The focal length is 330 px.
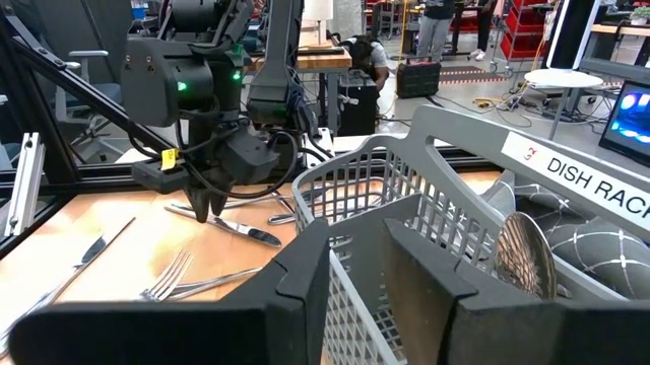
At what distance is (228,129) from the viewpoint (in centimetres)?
36.5

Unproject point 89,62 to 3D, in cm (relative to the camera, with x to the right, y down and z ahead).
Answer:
(-188.9, -95.0, 263.0)

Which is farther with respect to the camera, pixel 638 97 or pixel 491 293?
pixel 638 97

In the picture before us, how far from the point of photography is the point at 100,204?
0.513 meters

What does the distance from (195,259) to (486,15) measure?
5358 millimetres

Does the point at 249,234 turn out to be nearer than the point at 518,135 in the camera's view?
No

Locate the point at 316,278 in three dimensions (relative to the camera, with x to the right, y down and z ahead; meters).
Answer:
(-0.002, 0.021, 0.072)

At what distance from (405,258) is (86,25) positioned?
3733mm

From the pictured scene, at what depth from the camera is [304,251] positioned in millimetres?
79

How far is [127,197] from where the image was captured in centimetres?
53.2

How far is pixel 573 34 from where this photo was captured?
1826mm

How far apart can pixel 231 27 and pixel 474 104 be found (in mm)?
3609

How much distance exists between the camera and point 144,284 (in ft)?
1.191

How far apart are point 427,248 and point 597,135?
3.555 meters

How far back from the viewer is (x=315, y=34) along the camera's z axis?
202.1cm

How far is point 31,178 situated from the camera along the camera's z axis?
470mm

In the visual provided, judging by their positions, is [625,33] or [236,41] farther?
[625,33]
